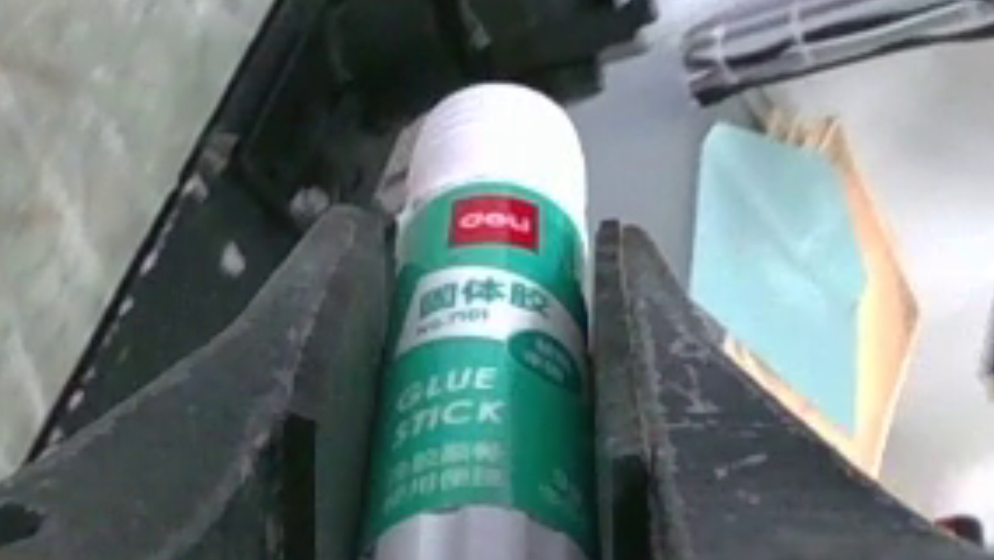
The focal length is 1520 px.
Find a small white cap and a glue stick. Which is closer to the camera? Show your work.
Small white cap: at (498, 138), depth ≈ 16.0 cm
Glue stick: at (498, 313), depth ≈ 12.5 cm
Compare the depths: 12.5 < 16.0
Answer: glue stick
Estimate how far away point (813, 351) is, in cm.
101.1
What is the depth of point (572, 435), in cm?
9.0
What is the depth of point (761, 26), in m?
0.966
